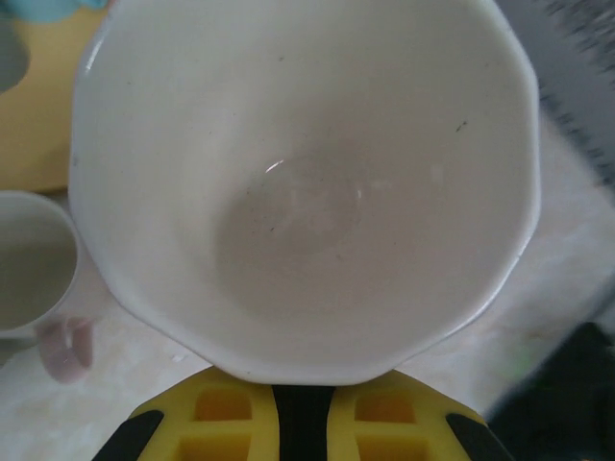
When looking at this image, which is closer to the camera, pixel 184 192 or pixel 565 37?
pixel 184 192

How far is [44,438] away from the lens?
0.876 ft

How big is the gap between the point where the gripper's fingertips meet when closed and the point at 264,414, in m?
0.032

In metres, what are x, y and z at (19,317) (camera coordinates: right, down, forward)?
(-0.211, 0.063, 0.281)

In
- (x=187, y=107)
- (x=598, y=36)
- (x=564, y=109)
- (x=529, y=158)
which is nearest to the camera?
(x=529, y=158)

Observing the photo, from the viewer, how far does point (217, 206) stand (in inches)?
4.21

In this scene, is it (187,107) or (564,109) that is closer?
(187,107)

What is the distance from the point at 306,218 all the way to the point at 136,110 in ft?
0.202

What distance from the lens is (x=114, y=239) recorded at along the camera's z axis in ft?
0.219

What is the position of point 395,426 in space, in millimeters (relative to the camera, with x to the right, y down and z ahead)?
(15, 31, 59)

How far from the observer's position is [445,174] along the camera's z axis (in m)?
0.086

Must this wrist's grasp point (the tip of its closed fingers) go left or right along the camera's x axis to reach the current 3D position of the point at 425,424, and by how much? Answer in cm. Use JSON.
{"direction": "right", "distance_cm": 1.9}

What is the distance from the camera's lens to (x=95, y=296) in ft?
0.985

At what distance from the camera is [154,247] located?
0.254ft

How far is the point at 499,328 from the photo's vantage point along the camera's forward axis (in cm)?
35.9

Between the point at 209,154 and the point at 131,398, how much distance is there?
0.843 feet

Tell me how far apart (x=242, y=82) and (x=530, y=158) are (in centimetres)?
6.7

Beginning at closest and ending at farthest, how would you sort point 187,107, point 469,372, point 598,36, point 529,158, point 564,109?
point 529,158 < point 187,107 < point 469,372 < point 598,36 < point 564,109

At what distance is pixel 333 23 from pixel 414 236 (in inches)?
2.07

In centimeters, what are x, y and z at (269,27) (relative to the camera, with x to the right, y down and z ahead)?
(-0.7, -4.7, 8.5)

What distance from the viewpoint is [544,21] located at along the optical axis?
0.465 meters

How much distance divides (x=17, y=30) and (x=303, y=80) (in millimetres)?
388

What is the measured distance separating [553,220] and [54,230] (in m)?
0.466

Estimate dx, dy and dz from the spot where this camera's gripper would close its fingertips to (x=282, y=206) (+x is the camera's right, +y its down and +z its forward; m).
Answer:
(-0.007, -0.043, 0.029)

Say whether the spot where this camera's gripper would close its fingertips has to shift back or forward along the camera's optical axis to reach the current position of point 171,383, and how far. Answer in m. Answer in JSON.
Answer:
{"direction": "forward", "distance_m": 0.199}

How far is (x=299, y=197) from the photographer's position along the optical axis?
0.405 ft
